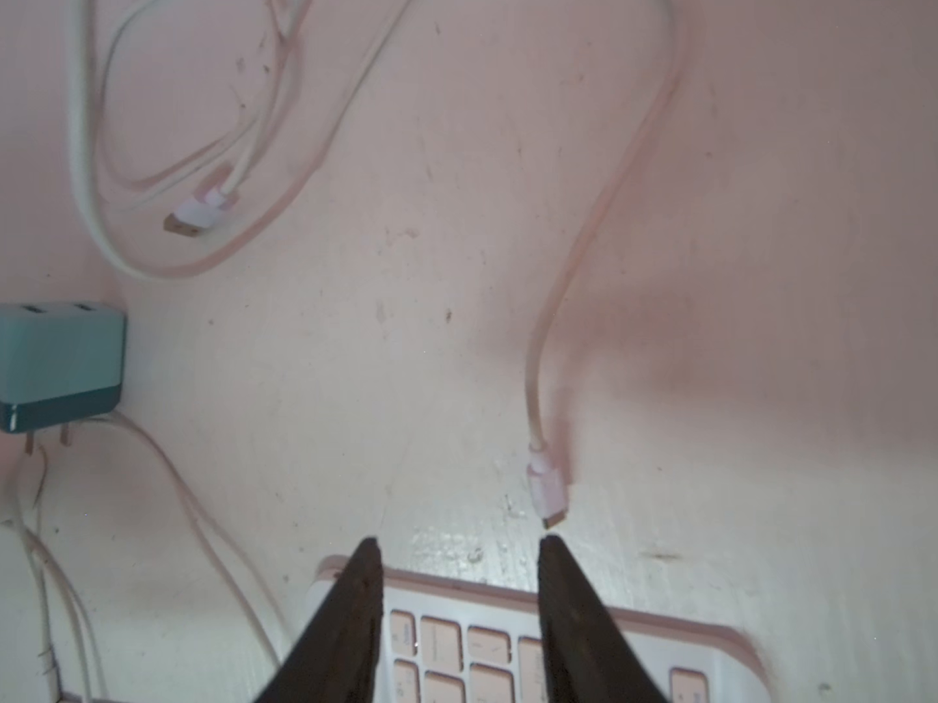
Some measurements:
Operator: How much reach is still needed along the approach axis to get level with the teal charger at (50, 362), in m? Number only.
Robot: 0.087
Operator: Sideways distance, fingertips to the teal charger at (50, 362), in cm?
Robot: left by 17.1
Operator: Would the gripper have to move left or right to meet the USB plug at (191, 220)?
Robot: left
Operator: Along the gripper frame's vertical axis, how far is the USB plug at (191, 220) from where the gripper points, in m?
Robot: up by 0.039
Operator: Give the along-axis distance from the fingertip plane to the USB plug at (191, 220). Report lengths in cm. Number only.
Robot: 11.1
